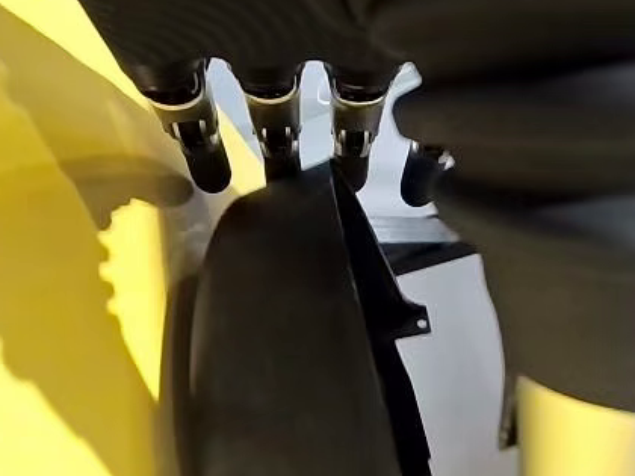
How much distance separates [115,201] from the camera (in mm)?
124

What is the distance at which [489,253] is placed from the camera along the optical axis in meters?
0.070

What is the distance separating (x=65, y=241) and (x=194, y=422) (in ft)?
0.163

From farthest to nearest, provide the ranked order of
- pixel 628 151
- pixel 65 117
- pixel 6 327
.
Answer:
pixel 65 117 > pixel 6 327 > pixel 628 151

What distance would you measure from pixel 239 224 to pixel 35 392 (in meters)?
0.070

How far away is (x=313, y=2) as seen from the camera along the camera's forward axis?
0.068m

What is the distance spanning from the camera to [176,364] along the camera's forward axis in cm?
11.5

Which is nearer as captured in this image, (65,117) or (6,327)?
(6,327)

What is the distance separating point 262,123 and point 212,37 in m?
0.063

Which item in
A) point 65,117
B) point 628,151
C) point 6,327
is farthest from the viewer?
point 65,117

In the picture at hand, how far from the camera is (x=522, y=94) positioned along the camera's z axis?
5.5 cm

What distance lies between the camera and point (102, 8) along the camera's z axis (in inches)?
3.21

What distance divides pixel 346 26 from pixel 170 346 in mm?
83

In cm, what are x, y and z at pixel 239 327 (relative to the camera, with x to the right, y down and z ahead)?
(-1.9, 2.2, 11.4)

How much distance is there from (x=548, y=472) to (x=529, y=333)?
0.083 feet

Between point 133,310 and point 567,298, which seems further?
point 133,310

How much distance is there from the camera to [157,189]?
0.144m

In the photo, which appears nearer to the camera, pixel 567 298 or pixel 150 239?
pixel 567 298

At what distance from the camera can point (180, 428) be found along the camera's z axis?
106mm

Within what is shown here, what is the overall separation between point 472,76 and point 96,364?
0.086 meters

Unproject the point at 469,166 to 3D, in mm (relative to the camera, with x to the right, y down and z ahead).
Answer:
(21, -10, 67)

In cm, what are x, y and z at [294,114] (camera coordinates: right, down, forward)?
(-0.7, -3.7, 14.9)

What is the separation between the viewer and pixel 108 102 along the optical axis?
143 millimetres
